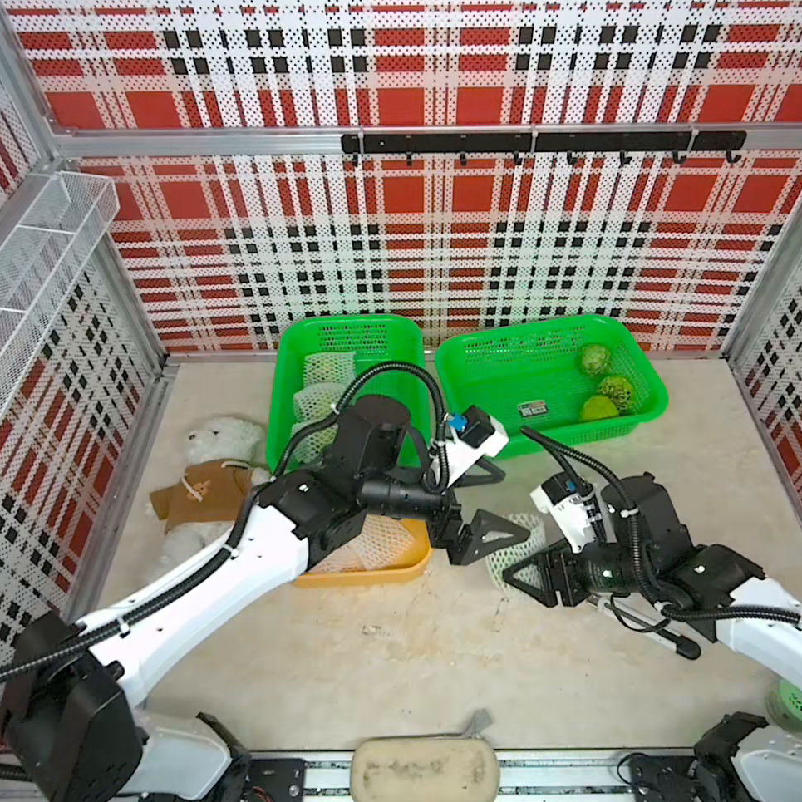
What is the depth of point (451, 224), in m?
1.06
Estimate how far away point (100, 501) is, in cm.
106.7
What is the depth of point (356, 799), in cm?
72.0
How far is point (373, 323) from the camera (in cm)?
118.4
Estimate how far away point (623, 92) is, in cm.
88.1
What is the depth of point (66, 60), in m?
0.84
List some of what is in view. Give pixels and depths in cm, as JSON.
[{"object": "beige sponge block", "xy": [401, 775], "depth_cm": 72.2}, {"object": "black hook rail", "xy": [517, 144], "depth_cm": 90.0}]
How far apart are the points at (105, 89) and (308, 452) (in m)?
0.66
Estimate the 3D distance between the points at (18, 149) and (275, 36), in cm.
40.3
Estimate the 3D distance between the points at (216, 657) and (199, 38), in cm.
85.6
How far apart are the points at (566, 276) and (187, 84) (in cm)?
70.7
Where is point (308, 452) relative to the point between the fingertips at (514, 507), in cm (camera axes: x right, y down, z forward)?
-22.0, -6.7, -7.6
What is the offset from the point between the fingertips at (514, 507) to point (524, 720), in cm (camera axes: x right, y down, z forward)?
3.0, 30.0, 11.4
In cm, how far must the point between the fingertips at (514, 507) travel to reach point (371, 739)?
37.0
